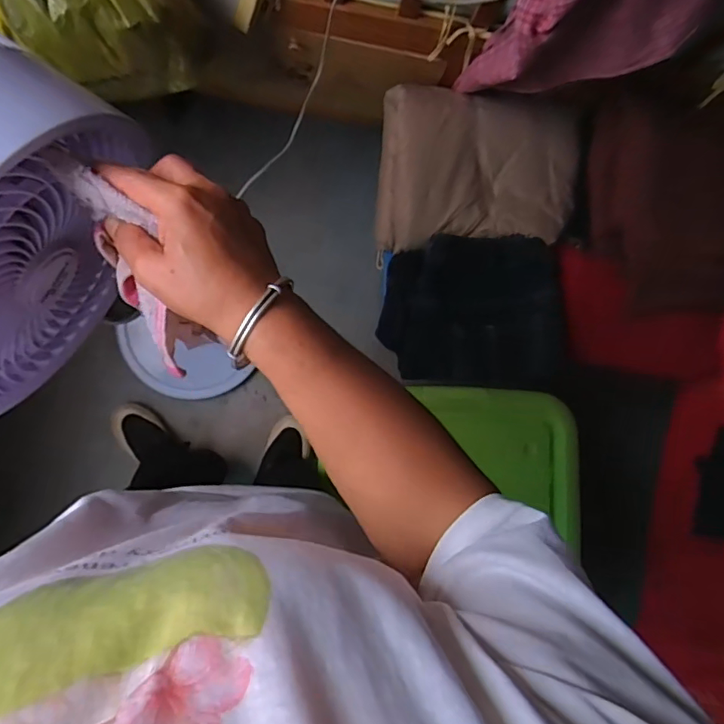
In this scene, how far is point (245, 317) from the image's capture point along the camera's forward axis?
0.305 m

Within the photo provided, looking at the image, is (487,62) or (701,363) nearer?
(487,62)

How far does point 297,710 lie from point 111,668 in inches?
2.89

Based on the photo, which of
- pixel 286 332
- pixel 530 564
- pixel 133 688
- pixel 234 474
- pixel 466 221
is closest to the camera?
pixel 133 688

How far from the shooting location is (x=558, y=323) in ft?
2.931

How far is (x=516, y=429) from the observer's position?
95.1 cm

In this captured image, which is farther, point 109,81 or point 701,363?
point 701,363

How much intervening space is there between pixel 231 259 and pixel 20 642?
0.202m

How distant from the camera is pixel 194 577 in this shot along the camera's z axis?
232 mm

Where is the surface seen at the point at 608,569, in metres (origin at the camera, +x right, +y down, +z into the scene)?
(0.503, 0.421, 1.096)

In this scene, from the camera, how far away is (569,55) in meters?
0.673

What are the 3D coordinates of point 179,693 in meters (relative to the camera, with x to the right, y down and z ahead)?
(-0.062, 0.113, 0.183)

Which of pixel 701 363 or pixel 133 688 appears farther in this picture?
pixel 701 363

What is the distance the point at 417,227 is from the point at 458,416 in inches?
13.17

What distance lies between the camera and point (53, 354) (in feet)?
1.587

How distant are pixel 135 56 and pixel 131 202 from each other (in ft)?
1.567

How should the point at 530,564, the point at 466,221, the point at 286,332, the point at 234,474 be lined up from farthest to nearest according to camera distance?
the point at 234,474 > the point at 466,221 > the point at 286,332 > the point at 530,564

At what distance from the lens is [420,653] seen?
20.3cm

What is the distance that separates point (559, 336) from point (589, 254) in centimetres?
15.2

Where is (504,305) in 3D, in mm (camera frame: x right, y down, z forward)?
(230, -92, 872)

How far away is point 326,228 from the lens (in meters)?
1.302

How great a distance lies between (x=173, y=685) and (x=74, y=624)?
53 mm

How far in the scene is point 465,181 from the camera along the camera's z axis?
2.906 feet
